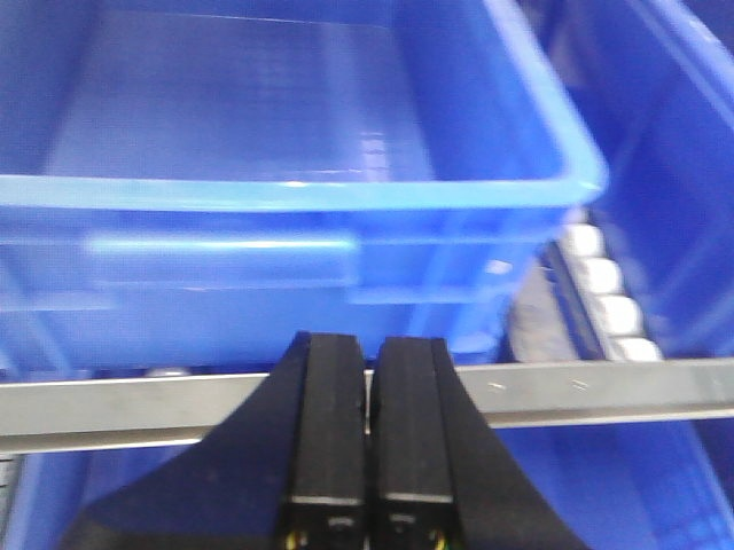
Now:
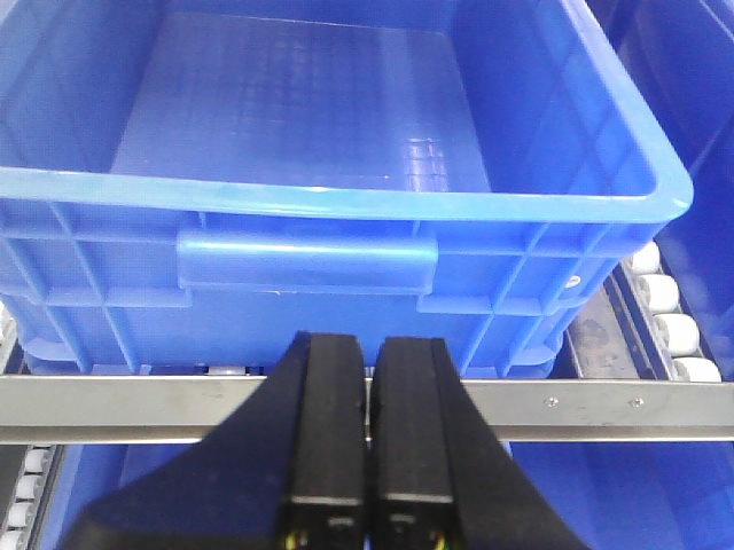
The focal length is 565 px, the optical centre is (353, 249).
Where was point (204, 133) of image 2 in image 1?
[144, 134]
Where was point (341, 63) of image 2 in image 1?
[284, 60]
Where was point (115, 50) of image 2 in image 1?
[46, 52]
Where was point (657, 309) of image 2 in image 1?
[597, 292]
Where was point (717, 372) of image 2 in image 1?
[658, 352]
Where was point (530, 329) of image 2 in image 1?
[463, 316]
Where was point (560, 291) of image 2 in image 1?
[487, 277]
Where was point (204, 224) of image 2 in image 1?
[115, 222]
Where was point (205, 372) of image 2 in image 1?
[146, 375]
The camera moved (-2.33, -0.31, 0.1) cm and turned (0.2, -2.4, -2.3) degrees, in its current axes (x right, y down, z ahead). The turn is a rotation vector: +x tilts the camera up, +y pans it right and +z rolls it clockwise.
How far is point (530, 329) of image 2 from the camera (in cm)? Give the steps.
Match in image 1: (463, 316)
Lens distortion: small
Without the rotation = (463, 316) rotated by (-0.2, 2.4, 2.3) degrees = (485, 323)
Parallax in x = 485 − 530 = -45 px
Pixels from centre = 485 − 353 = 132 px
Depth = (focal length × move right − pixels from centre × move ahead) / parallax = (565 × (-2.33) − 132 × 0.1) / (-45) = (-1316.45 − 13.2) / (-45) = -1329.65 / (-45) = 29.5 cm
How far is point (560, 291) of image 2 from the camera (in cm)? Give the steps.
Match in image 1: (487, 277)
Lens distortion: small
Without the rotation = (487, 277) rotated by (-0.2, 2.4, 2.3) degrees = (511, 285)
Parallax in x = 511 − 560 = -49 px
Pixels from centre = 511 − 353 = 158 px
Depth = (focal length × move right − pixels from centre × move ahead) / parallax = (565 × (-2.33) − 158 × 0.1) / (-49) = (-1316.45 − 15.8) / (-49) = -1332.25 / (-49) = 27.2 cm
